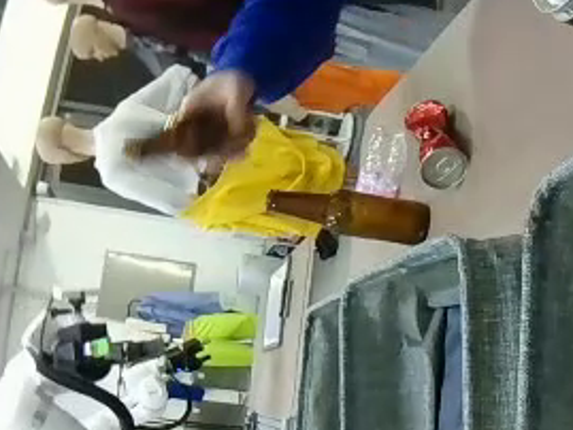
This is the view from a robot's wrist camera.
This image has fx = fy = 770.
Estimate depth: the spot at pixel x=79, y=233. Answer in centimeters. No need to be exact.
~561 cm.

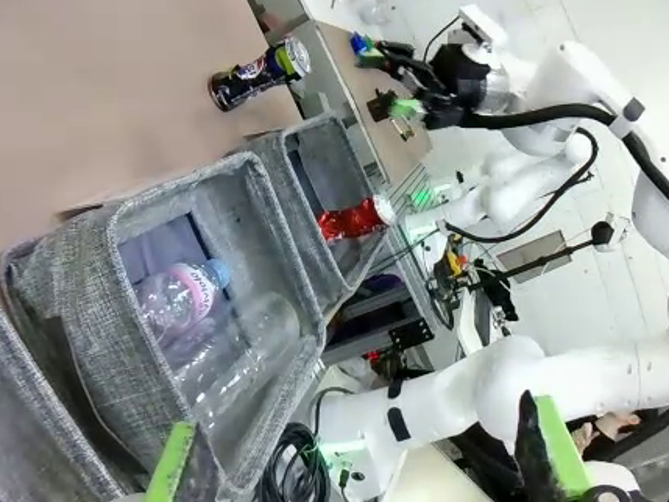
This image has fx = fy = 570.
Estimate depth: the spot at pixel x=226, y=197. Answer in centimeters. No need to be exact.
~58 cm.

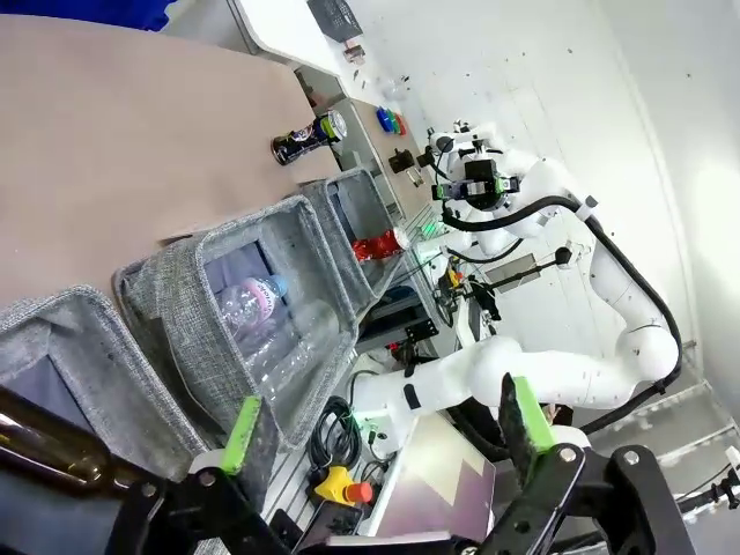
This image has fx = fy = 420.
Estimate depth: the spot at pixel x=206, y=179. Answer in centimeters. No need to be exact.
~53 cm.

